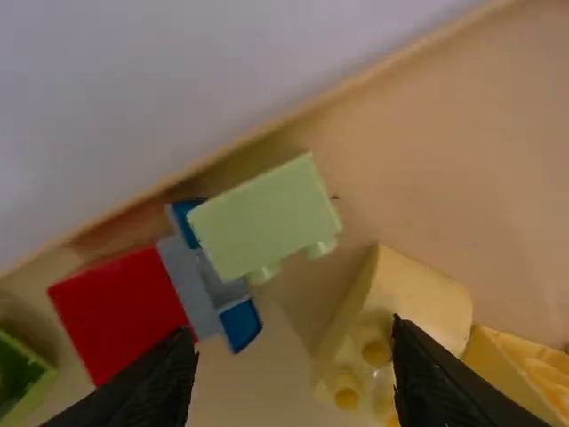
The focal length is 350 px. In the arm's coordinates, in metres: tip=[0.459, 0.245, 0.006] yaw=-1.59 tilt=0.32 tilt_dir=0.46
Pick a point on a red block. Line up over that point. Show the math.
Red block: at (117, 309)
Spot straight below the gripper: (304, 305)
Error right in the image ≈ -0.049 m
Error up in the image ≈ 0.008 m
Image right, in the arm's axes = (cos(yaw), sin(yaw)) = (cos(-1.59), sin(-1.59)) = (-0.019, -1.000)
Image up, in the arm's axes = (-sin(yaw), cos(yaw)) = (1.000, -0.019)
Move = error right · image right + error up · image up = -0.049 · (-0.019, -1.000) + 0.008 · (1.000, -0.019) = (0.009, 0.049) m
Goal = tip + move = (0.459, 0.245) + (0.009, 0.049) = (0.468, 0.294) m
Length of the move = √(0.009² + 0.049²) = 0.050 m
Lined up before moving (within 0.02 m)? 0.050 ≥ 0.02, so no
